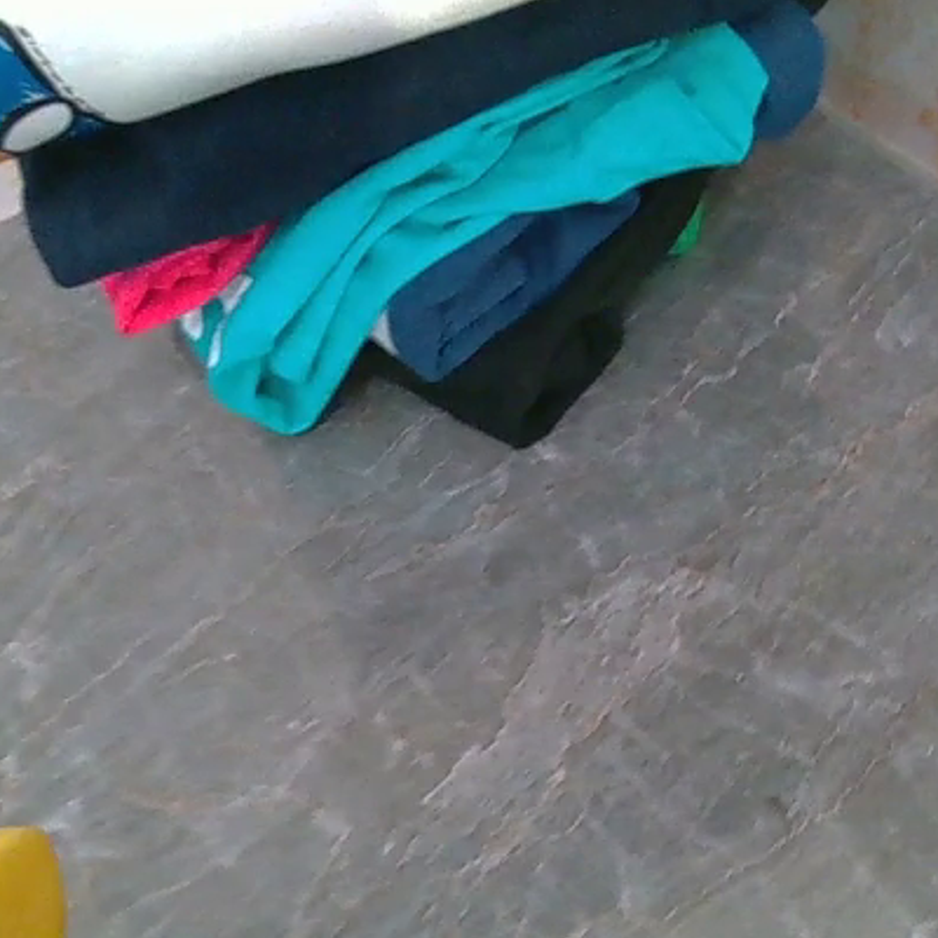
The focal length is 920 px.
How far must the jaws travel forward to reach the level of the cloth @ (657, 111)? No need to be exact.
21 centimeters

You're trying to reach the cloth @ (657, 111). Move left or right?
right

